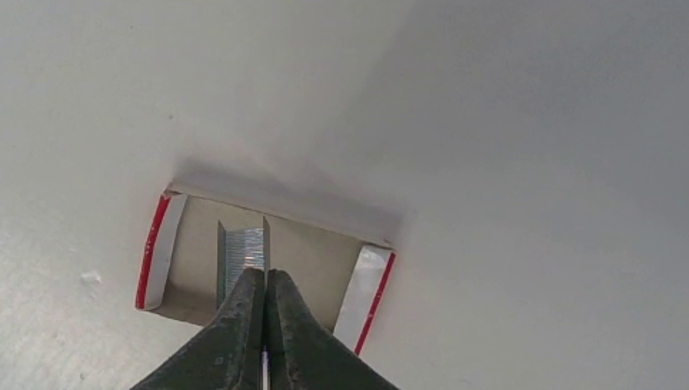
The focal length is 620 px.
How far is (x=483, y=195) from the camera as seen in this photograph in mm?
186

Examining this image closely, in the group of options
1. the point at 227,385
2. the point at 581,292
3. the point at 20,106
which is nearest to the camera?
the point at 227,385

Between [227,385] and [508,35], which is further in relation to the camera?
[508,35]

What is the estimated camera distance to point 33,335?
182 mm

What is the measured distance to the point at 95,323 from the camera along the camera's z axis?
0.601 ft

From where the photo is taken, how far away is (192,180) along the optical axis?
17.6 cm

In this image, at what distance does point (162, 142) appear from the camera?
17.2 cm

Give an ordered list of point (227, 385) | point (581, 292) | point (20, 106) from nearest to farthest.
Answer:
point (227, 385), point (20, 106), point (581, 292)

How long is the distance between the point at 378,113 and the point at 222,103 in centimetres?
4.4

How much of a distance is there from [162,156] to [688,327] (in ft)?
0.560

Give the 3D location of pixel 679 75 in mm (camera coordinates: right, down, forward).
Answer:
(93, -33, 184)

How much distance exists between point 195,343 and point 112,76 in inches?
3.98

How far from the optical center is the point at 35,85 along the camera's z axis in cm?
16.5

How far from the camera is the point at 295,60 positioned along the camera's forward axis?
0.560 feet

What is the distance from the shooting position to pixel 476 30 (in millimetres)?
174

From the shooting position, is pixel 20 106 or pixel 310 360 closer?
pixel 310 360

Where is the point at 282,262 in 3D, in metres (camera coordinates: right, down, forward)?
(-0.019, 0.020, 0.182)

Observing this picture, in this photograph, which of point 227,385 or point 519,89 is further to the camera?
point 519,89

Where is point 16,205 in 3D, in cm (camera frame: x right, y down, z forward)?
(-9.8, 0.3, 17.2)

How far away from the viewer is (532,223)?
0.190 metres

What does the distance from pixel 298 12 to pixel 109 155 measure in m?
0.067
